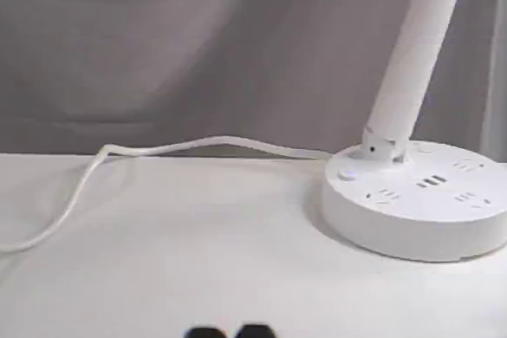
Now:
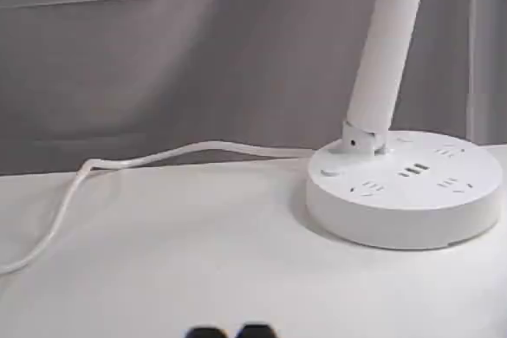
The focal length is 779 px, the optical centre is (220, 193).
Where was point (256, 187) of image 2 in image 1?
[271, 186]
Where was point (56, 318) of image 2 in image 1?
[64, 300]
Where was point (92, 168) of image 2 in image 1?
[109, 153]
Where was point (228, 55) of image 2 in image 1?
[249, 52]
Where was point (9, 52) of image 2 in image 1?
[31, 31]
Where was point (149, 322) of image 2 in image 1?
[156, 312]
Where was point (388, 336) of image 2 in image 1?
out of view
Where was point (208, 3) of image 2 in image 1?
out of view
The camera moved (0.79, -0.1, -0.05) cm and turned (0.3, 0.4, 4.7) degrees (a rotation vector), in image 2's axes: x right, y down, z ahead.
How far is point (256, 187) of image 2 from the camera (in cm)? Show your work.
Same point in image 1: (271, 186)
Lens distortion: small
Corrected for the turn = (271, 186) rotated by (-0.3, -0.4, -4.7) degrees = (265, 186)
Disparity in x = 265 - 256 = 9 px, too small to triangulate
Depth ≈ 64.7 cm
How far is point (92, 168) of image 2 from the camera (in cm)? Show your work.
Same point in image 1: (109, 153)
Lens distortion: small
Corrected for the turn = (109, 153) rotated by (-0.3, -0.4, -4.7) degrees = (101, 167)
Disparity in x = 101 - 92 = 9 px, too small to triangulate
Depth ≈ 69.6 cm
